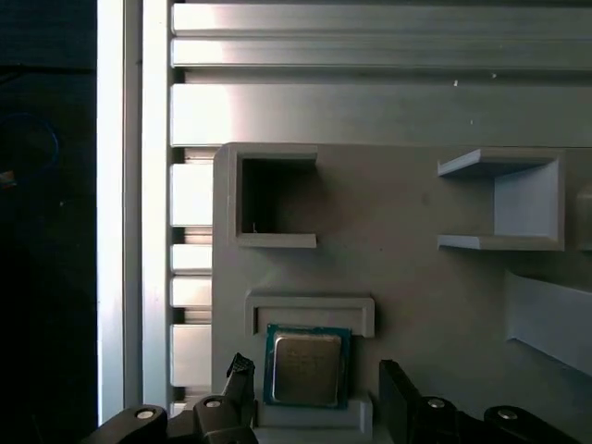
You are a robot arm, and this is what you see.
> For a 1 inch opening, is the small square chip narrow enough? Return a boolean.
false
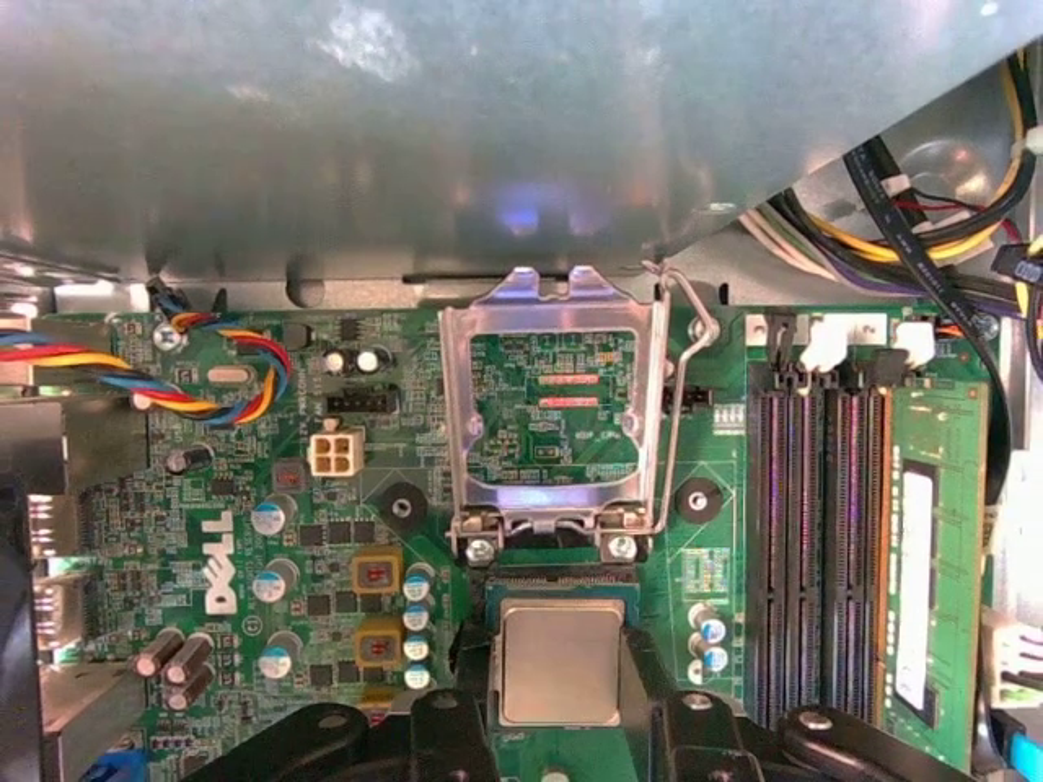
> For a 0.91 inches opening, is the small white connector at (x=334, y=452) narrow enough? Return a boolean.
true
